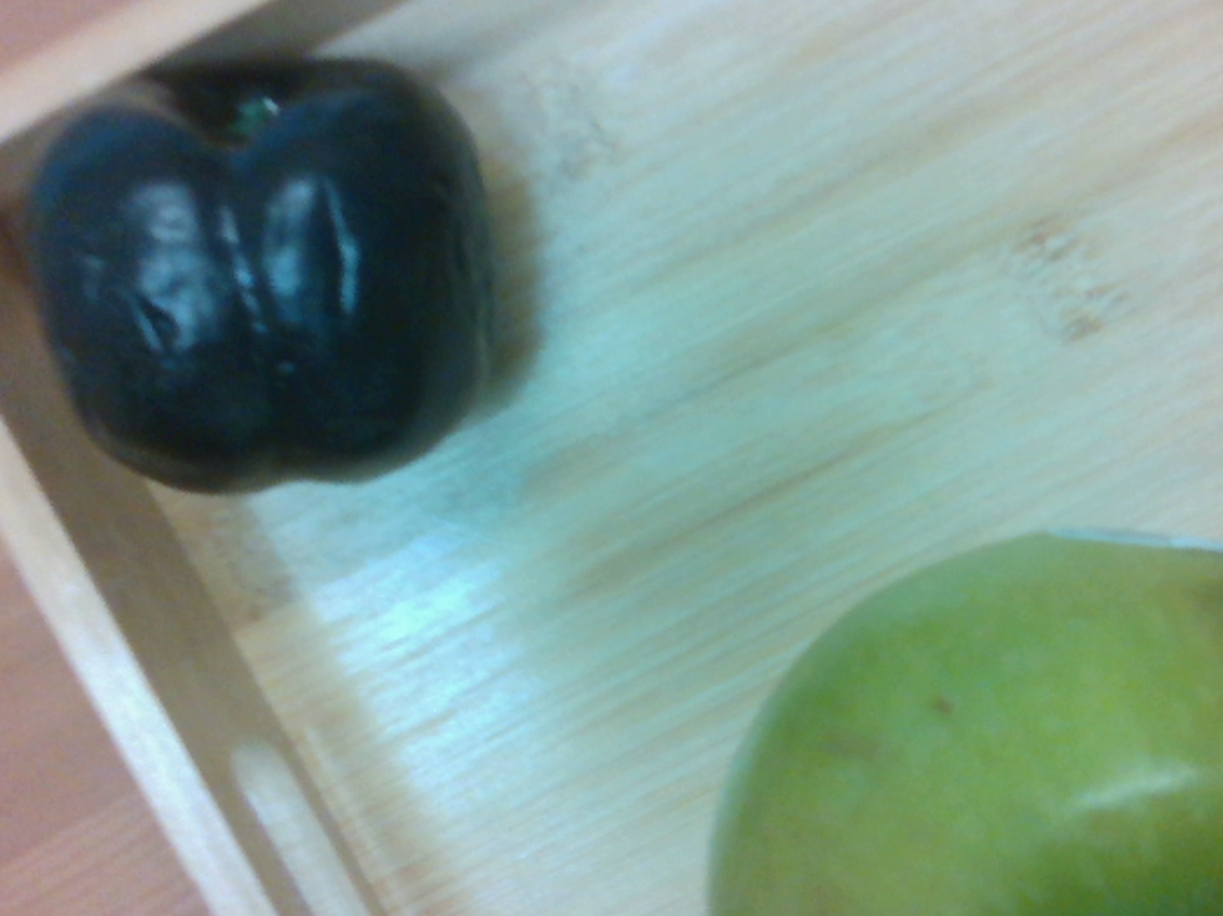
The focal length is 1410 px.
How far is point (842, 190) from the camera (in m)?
0.224
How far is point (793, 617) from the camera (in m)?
0.228
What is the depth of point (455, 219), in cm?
18.9
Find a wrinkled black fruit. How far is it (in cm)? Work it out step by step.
Position in the image: (258, 263)
Opposite edges: (39, 301), (492, 242)
Apparent size = √((492 − 39)² + (301 − 242)²) = 457 px
True size ≈ 5.8 cm
Distance from the camera = focal length × true size / apparent size = 1410 × 5.8 / 457 = 17.9 cm
